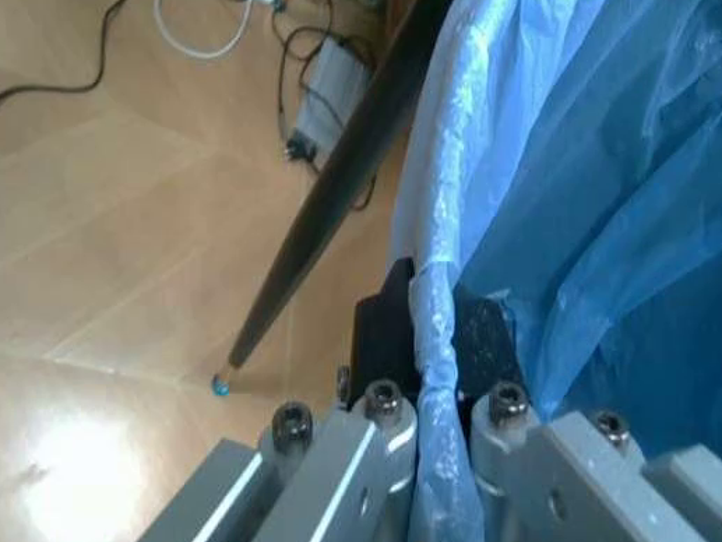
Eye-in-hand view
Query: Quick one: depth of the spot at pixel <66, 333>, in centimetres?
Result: About 77.1 centimetres
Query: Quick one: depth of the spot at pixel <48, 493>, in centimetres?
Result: About 69.6 centimetres
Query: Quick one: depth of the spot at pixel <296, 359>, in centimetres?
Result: About 91.2 centimetres
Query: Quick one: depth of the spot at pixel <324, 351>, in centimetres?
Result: About 94.1 centimetres
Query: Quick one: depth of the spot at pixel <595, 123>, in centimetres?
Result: About 19.1 centimetres
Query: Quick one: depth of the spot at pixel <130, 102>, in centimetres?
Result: About 93.9 centimetres
